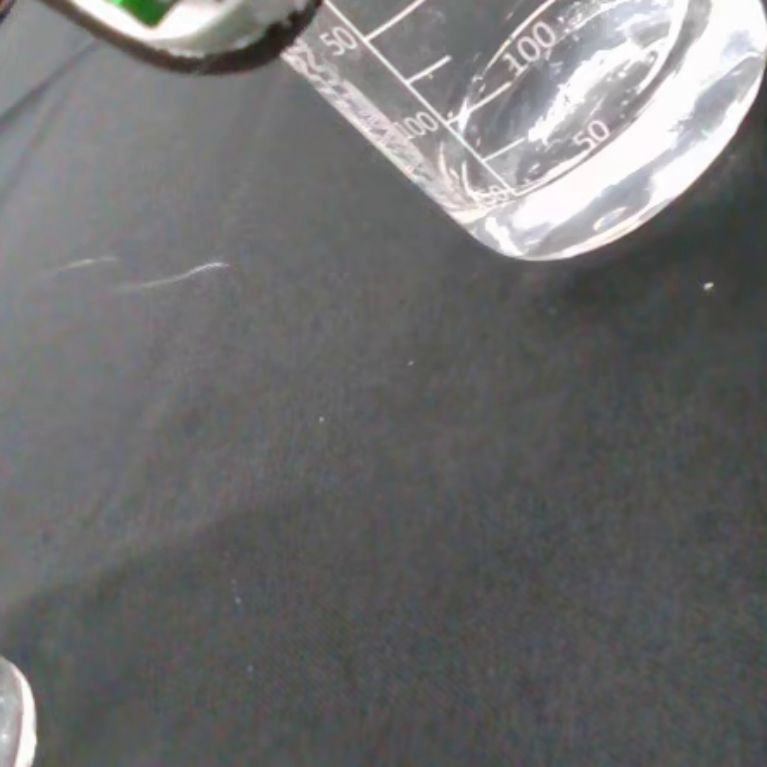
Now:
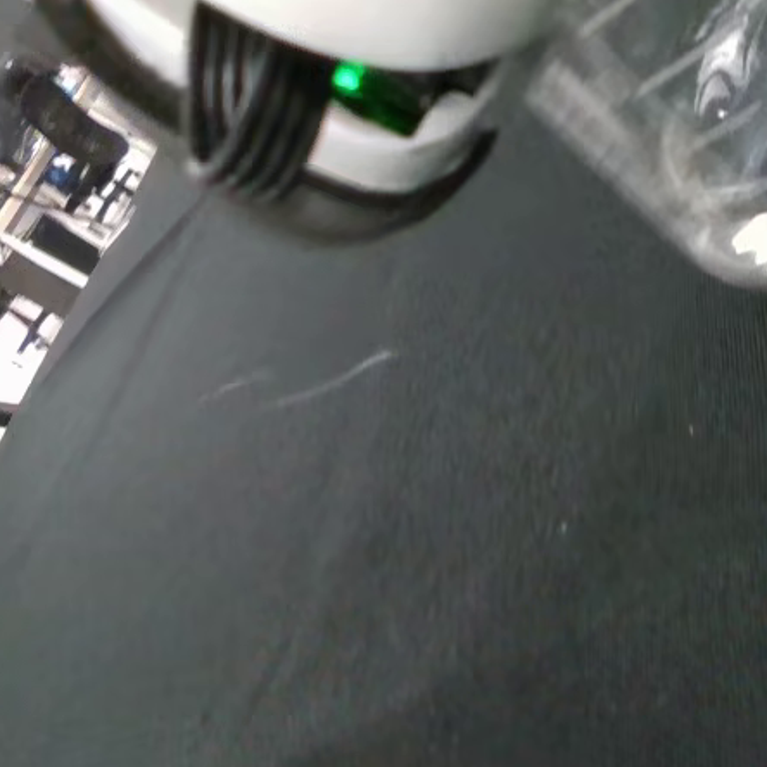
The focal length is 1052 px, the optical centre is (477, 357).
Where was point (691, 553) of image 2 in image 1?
[393, 445]
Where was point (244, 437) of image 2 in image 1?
[92, 314]
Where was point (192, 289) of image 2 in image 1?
[52, 161]
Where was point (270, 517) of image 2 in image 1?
[109, 385]
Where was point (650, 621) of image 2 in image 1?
[360, 485]
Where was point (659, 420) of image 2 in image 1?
[394, 353]
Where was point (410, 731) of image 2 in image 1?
[198, 549]
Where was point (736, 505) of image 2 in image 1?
[424, 416]
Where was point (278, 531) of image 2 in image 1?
[116, 397]
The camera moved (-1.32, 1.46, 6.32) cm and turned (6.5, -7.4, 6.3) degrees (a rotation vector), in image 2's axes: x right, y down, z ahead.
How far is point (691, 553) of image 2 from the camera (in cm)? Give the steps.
In image 1: (393, 445)
Lens distortion: small
Corrected for the turn = (393, 445) rotated by (-6.5, 7.4, -6.3) degrees = (546, 568)
Parallax in x = 546 − 691 = -145 px
Pixels from centre = 546 − 477 = 69 px
Depth = (focal length × move right − pixels from centre × move ahead) ÷ parallax = (1052 × (-1.32) − 69 × 6.32) ÷ (-145) = (-1388.64 − 436.08) ÷ (-145) = -1824.72 ÷ (-145) = 12.6 cm
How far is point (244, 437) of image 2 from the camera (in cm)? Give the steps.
In image 1: (92, 314)
Lens distortion: small
Corrected for the turn = (92, 314) rotated by (-6.5, 7.4, -6.3) degrees = (243, 467)
Parallax in y = 467 − 437 = 30 px
Pixels from centre = 467 − 357 = 110 px
Depth = (focal length × move down − pixels from centre × move ahead) ÷ parallax = (1052 × 1.46 − 110 × 6.32) ÷ 30 = (1535.92 − 695.2) ÷ 30 = 840.72 ÷ 30 = 28.0 cm
